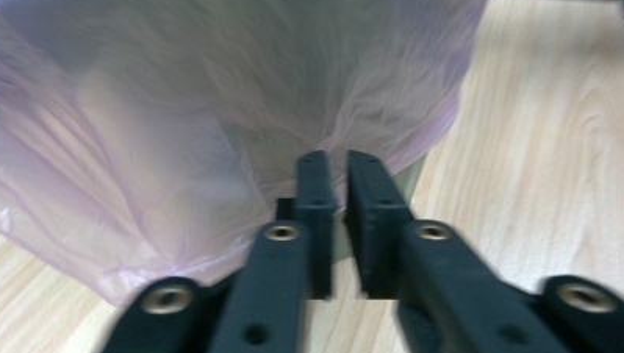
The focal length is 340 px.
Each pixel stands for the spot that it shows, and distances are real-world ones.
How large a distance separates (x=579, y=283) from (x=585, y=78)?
0.322m

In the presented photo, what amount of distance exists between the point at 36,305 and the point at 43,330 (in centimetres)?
1.9

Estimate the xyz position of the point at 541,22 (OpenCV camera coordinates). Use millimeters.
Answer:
(251, -168, 369)

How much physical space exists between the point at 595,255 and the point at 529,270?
0.039 m

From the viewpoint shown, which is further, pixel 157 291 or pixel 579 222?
pixel 579 222

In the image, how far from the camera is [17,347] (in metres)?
0.184

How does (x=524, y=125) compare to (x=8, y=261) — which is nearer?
(x=8, y=261)

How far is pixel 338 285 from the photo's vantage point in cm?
19.1

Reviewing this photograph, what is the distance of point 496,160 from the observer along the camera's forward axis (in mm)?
244

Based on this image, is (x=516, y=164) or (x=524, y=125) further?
(x=524, y=125)

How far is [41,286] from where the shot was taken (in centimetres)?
20.7

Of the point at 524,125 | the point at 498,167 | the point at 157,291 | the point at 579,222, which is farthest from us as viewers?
the point at 524,125

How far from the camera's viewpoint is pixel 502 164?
0.240 meters

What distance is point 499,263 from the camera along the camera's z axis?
0.192 metres

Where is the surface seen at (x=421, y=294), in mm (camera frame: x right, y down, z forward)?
(21, 23, 66)

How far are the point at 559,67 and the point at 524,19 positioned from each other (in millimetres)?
100

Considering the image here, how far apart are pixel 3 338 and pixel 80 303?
0.040 meters

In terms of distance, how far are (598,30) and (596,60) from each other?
62mm

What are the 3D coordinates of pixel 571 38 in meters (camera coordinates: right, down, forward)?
(0.262, -0.140, 0.342)

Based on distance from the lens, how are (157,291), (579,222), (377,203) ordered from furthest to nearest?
(579,222), (377,203), (157,291)

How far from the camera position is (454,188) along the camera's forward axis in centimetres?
23.0

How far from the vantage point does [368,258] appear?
8.3cm

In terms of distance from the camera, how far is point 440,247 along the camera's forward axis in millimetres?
69
